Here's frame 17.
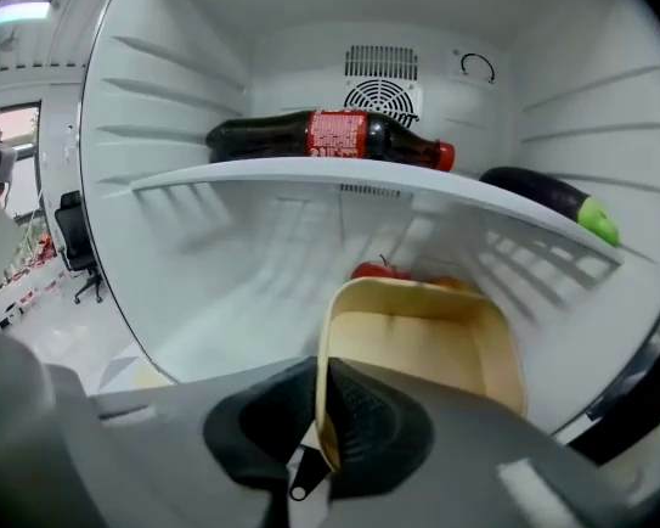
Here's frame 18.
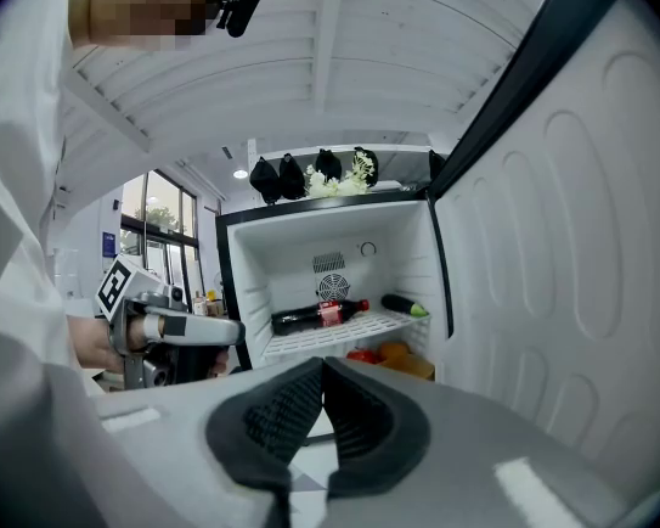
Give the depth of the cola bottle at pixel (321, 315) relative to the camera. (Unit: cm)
~41.7 cm.
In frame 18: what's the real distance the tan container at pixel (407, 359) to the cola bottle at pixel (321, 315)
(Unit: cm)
~26.4 cm.
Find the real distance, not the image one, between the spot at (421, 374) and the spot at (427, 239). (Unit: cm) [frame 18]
~31.5 cm.
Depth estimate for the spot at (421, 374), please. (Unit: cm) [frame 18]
~37.6 cm.
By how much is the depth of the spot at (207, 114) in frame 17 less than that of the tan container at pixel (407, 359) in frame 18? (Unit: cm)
29.3 cm.
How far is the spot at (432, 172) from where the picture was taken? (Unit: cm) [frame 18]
~108.5 cm.
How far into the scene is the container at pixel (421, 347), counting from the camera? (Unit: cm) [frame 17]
~14.4 cm.
